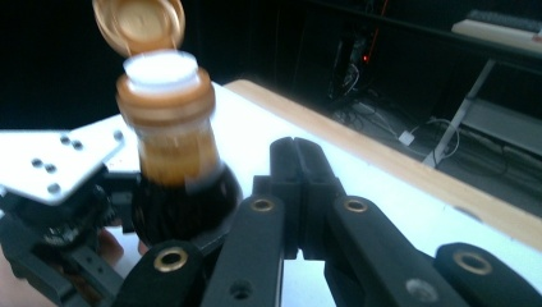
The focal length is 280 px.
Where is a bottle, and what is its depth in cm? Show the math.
Pixel: (187, 195)
Edges: (161, 50), (192, 238)
Apparent span = √((192 - 161)² + (238 - 50)²) = 191 px
Real span ≈ 8.9 cm
Depth = focal length × real span / apparent span = 280 × 8.9 / 191 = 13.0 cm
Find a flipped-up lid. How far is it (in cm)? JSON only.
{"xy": [155, 33], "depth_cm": 12.3}
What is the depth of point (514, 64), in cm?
80.0
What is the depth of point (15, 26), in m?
0.657
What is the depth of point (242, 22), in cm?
129.5
